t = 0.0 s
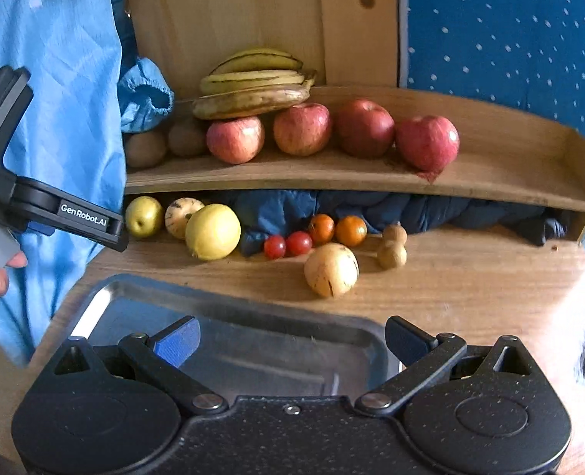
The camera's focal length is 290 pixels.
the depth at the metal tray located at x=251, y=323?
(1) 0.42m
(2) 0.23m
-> (2)
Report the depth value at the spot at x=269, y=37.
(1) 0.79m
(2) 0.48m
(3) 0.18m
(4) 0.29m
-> (4)
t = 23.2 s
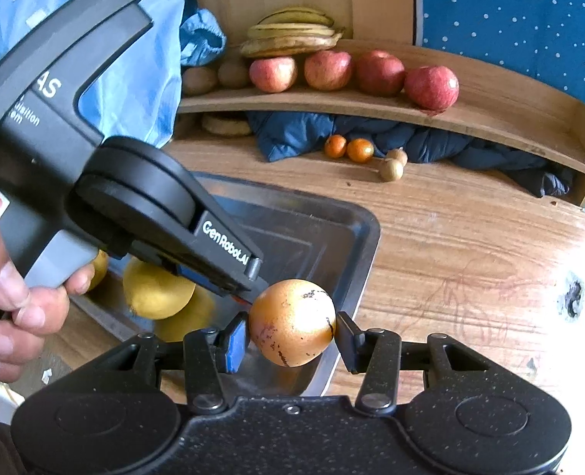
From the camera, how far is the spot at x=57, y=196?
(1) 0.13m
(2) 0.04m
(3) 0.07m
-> (3)
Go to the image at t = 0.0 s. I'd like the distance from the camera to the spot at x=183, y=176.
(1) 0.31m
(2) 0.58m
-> (1)
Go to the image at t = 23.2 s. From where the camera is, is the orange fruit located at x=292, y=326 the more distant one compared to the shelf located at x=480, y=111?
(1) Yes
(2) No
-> (2)
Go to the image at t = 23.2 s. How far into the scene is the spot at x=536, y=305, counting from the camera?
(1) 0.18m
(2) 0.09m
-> (1)
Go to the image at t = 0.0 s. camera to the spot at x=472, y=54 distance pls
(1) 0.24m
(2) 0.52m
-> (1)
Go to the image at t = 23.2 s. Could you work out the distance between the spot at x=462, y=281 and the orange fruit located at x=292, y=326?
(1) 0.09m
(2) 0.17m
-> (2)
